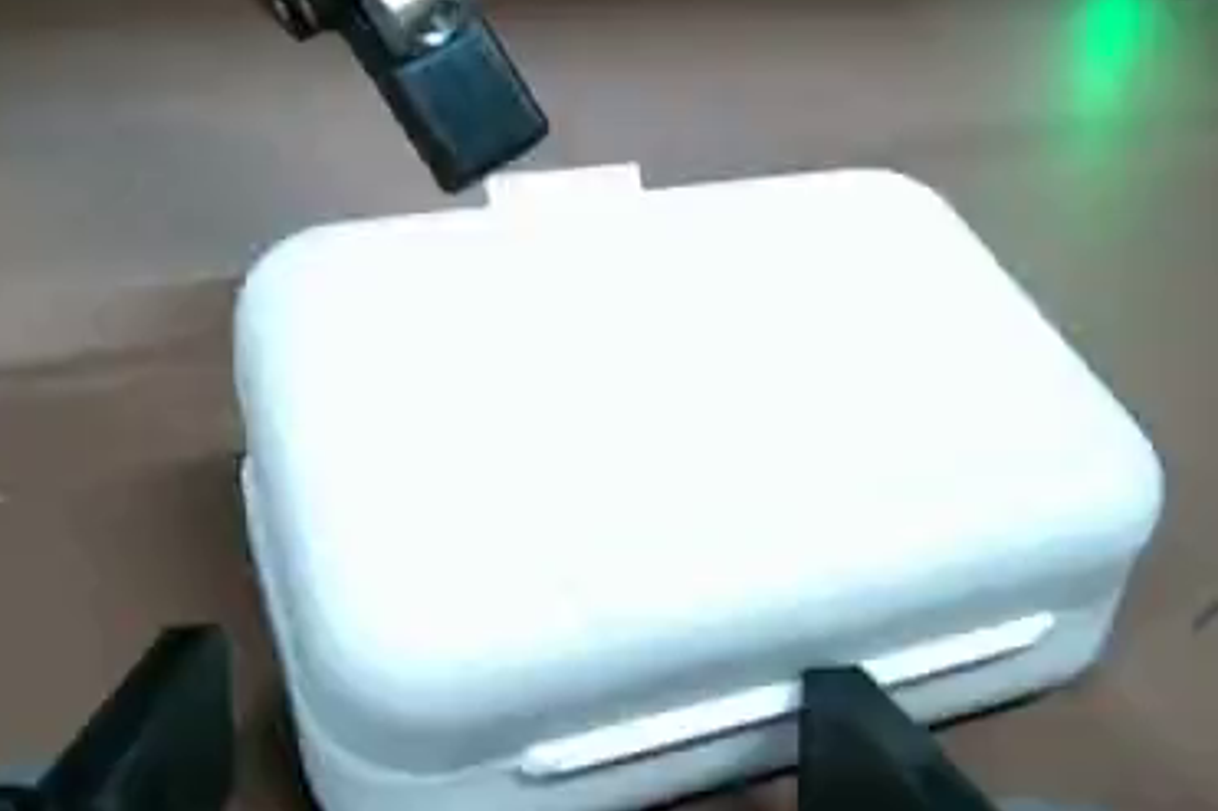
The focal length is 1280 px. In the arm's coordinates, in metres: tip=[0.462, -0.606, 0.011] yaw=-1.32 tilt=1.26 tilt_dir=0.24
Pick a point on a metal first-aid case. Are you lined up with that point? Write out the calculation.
Metal first-aid case: at (612, 454)
Going straight down, the gripper lands at: (526, 670)
Gap right in the image ≈ 0.009 m
Gap up in the image ≈ 0.001 m
Image right, in the arm's axes = (cos(yaw), sin(yaw)) = (cos(-1.32), sin(-1.32)) = (0.248, -0.969)
Image up, in the arm's axes = (-sin(yaw), cos(yaw)) = (0.969, 0.248)
Move = gap right × image right + gap up × image up = 0.009 × (0.248, -0.969) + 0.001 × (0.969, 0.248) = (0.003, -0.008) m
New position = tip + move = (0.462, -0.606) + (0.003, -0.008) = (0.465, -0.614) m
Distance to move = √(0.003² + (-0.008)²) = 0.009 m
Lined up (within 0.02 m)? 0.009 < 0.02, so yes
